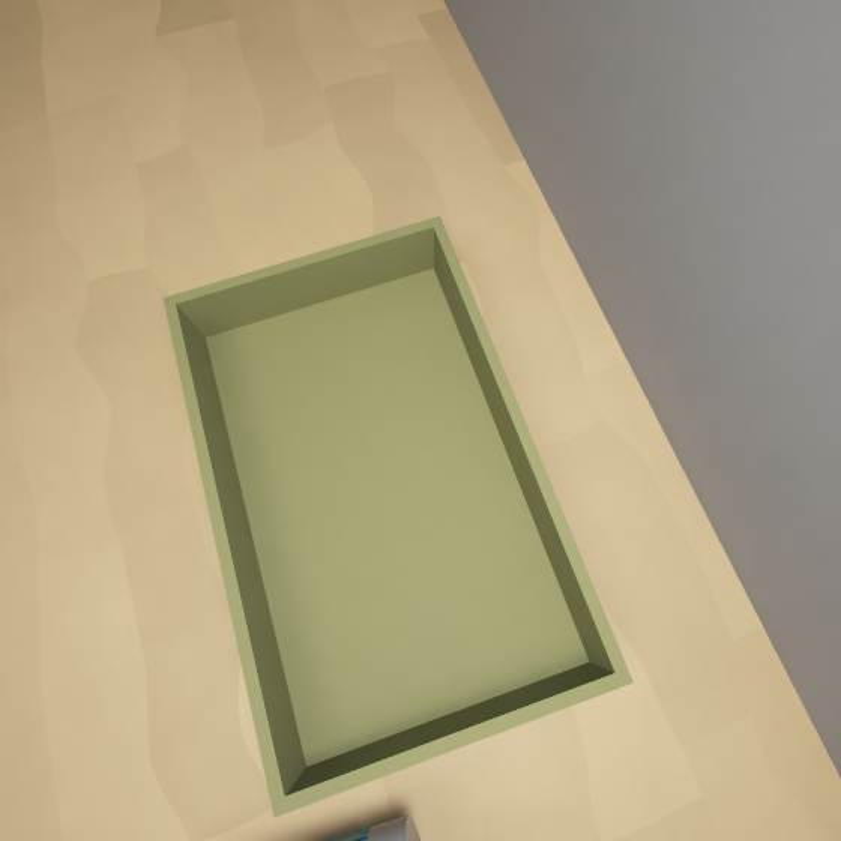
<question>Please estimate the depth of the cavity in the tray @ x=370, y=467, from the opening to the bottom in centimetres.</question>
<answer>3.7 cm</answer>
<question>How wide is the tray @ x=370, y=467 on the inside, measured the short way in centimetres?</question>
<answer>13.3 cm</answer>
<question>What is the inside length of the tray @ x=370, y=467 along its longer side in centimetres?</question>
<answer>21.8 cm</answer>
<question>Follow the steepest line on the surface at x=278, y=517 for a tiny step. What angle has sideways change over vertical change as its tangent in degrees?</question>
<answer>90°</answer>
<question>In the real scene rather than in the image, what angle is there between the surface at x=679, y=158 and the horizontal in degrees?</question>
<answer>90°</answer>
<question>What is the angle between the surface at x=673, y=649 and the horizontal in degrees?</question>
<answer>0°</answer>
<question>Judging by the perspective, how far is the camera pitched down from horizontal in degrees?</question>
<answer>72°</answer>
